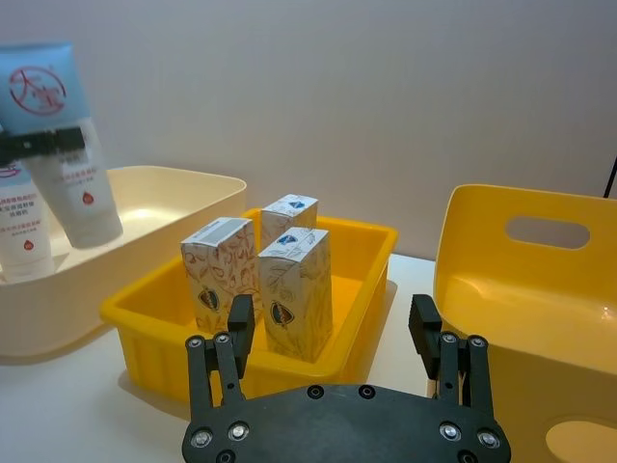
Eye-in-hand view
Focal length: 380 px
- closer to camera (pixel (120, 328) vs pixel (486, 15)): Pixel (120, 328).
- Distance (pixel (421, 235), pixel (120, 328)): 15 inches.
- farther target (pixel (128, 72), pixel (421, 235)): Pixel (128, 72).
